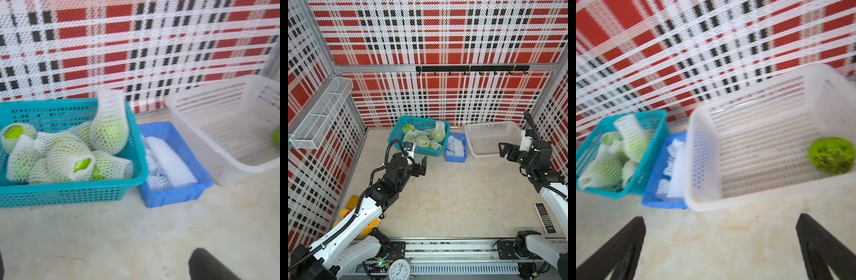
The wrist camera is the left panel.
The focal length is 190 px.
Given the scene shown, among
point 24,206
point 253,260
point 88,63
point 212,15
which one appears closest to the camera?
point 24,206

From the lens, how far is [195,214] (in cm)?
42.6

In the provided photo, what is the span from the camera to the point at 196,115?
0.616 metres

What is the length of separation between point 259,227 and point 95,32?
20.91 inches

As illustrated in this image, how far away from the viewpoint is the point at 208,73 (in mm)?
741

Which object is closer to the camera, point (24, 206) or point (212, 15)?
point (24, 206)

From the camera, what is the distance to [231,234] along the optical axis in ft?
1.347

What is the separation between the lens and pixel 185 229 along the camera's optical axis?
0.398 metres

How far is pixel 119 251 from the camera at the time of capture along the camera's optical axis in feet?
1.121

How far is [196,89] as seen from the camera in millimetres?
581

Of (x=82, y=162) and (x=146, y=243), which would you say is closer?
(x=82, y=162)

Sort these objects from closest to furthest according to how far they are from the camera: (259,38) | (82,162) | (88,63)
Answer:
(82,162) → (88,63) → (259,38)

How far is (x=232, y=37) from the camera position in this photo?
684mm

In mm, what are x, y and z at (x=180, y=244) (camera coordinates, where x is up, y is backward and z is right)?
(-182, -375, 70)

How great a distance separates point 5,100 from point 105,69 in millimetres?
288

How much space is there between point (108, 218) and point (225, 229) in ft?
0.747

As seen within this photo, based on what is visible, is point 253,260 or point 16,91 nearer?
point 253,260

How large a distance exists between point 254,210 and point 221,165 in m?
0.115

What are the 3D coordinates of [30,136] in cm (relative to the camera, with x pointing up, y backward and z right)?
(0.9, -40.9, -25.4)

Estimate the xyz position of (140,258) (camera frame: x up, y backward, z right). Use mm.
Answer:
(-196, -342, -2)

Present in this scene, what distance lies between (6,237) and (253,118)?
731mm

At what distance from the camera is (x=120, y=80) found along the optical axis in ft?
1.974

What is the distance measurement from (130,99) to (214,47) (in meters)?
0.289
